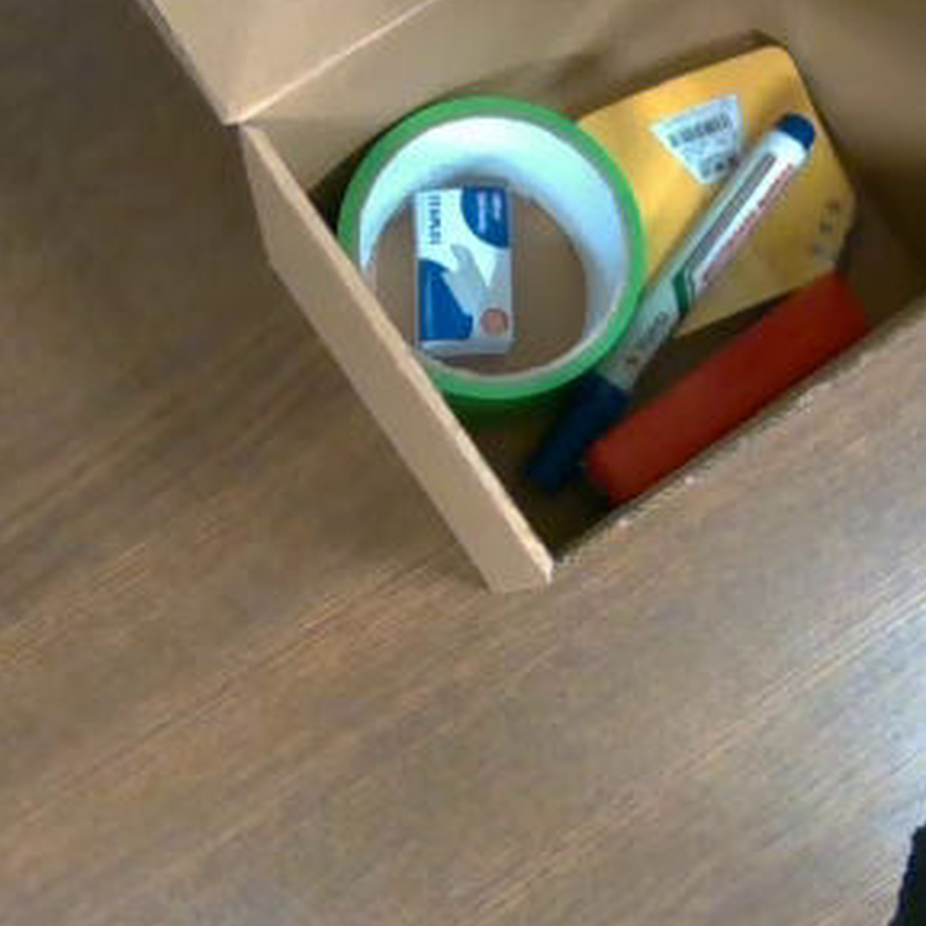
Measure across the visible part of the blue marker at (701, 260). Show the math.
Actual span: about 14.8 cm
Opposite edges: (539, 483), (804, 119)
Span in the image = sqrt((804 - 539)^2 + (483 - 119)^2) = 450 px
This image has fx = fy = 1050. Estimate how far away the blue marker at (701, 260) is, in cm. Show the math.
Depth = focal length * actual span / span in the image = 1050 * 14.8 / 450 = 34.5 cm
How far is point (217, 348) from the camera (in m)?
0.347
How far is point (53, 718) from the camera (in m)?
0.333
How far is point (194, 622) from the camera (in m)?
0.337
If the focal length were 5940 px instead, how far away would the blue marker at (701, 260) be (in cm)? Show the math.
Depth = focal length * actual span / span in the image = 5940 * 14.8 / 450 = 195.4 cm
